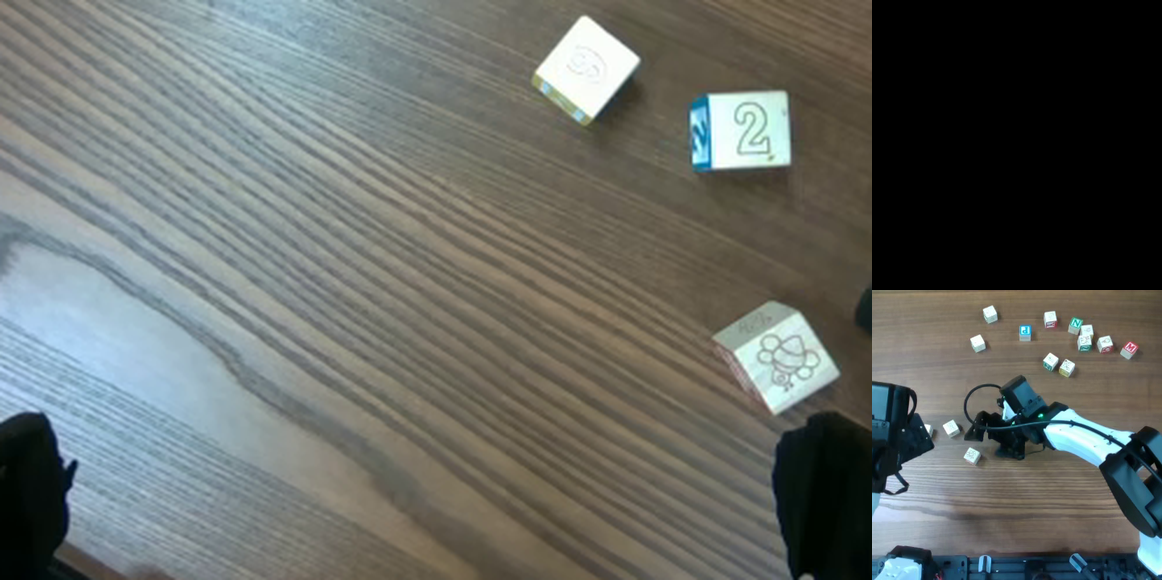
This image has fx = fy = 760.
The left/right displacement of the picture cube @ (x=780, y=357) relative to the tool tip is 133 mm right.
Along where the gripper points, the separation between its tips and the picture cube @ (x=780, y=357) is 160 mm.
From the lens, the plain cube @ (x=589, y=66) is about 296 mm away.
